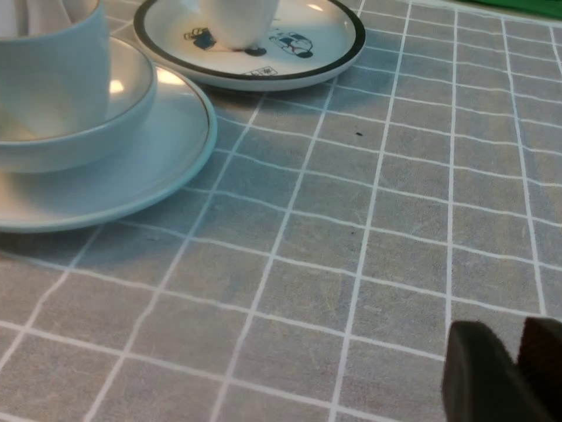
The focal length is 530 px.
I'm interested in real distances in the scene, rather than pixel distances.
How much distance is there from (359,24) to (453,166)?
17.4 centimetres

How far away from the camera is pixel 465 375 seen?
90mm

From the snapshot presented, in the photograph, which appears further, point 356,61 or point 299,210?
point 356,61

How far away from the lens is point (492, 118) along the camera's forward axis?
40.9 cm

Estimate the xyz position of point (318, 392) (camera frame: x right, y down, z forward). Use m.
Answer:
(0.017, 0.081, 0.235)

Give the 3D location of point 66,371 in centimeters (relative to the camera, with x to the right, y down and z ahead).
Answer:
(-9.3, 7.0, 23.7)

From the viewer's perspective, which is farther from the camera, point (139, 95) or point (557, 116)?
point (557, 116)

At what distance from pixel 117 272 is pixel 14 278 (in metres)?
0.049

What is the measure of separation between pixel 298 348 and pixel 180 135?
166 mm

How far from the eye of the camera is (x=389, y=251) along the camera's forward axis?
0.983 feet

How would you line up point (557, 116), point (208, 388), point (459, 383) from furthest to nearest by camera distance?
1. point (557, 116)
2. point (208, 388)
3. point (459, 383)

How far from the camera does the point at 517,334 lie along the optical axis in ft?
0.861

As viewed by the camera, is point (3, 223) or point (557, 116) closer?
point (3, 223)

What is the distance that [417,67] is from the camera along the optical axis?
46.2cm

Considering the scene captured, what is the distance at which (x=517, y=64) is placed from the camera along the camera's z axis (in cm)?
47.8

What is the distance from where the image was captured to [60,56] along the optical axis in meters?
0.278

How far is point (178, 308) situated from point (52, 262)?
72mm

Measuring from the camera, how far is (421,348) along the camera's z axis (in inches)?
9.99

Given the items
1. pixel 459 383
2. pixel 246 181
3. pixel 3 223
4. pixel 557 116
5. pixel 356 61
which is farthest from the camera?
pixel 356 61

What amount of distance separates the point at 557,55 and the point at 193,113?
358 millimetres

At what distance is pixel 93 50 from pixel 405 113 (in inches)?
8.97

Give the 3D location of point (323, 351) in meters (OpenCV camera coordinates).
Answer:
(0.020, 0.067, 0.250)

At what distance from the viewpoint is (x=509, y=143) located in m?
0.386
